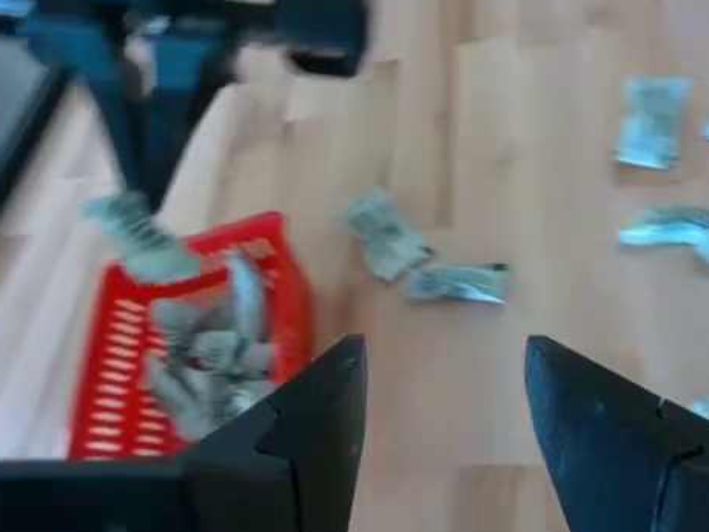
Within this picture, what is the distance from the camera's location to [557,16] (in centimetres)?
32.8

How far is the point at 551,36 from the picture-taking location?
0.322 meters

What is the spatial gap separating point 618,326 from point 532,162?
10.8cm

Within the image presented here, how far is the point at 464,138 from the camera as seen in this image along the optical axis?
0.308 metres

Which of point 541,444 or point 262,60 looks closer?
point 541,444

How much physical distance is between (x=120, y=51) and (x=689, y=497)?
0.234 m

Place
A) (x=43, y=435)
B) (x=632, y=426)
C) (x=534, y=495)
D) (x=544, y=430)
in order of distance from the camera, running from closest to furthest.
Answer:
(x=632, y=426)
(x=544, y=430)
(x=534, y=495)
(x=43, y=435)

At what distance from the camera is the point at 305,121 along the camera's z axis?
37.4cm

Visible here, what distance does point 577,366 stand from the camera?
0.085m

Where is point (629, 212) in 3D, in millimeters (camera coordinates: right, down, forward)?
(141, -28, 243)

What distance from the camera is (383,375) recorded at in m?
0.254

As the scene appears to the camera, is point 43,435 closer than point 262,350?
No

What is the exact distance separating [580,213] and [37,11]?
0.825 feet

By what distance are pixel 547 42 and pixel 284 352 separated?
26.3 cm

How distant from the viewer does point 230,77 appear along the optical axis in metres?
0.238

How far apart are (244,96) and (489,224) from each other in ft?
0.812

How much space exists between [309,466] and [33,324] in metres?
0.384

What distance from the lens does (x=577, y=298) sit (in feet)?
0.766

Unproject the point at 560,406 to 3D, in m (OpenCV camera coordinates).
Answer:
(0.036, 0.025, 0.084)

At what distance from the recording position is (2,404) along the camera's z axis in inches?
13.75

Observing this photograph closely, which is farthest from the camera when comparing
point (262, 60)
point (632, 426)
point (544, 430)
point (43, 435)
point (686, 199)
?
point (262, 60)

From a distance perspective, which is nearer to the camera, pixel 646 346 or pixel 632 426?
pixel 632 426

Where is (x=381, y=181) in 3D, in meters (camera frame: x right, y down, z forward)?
(0.018, -0.054, 0.318)
